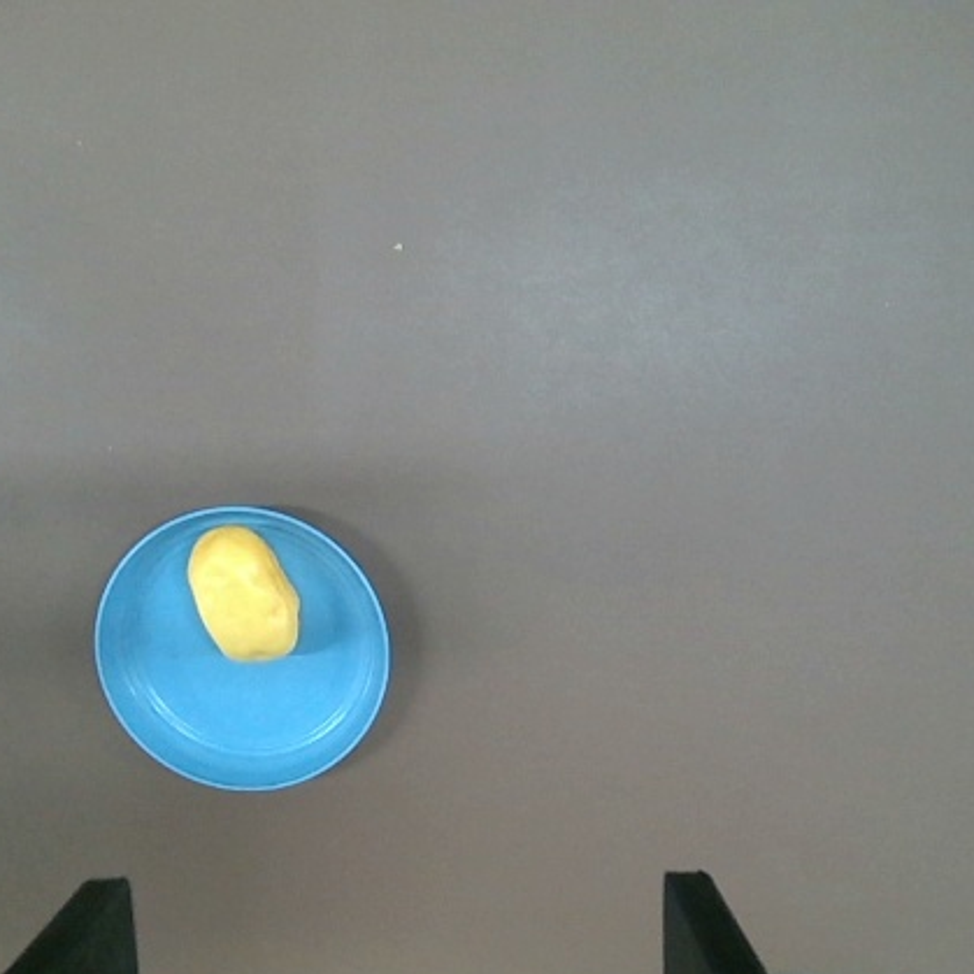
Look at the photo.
**If the hand keeps moving straight where it points, how far until the fingertips are level with the potato?
a: 16 inches
b: 23 inches
c: 11 inches
d: 34 inches**
a

**quick check: the potato left or right of the tool tip
a: right
b: left**
b

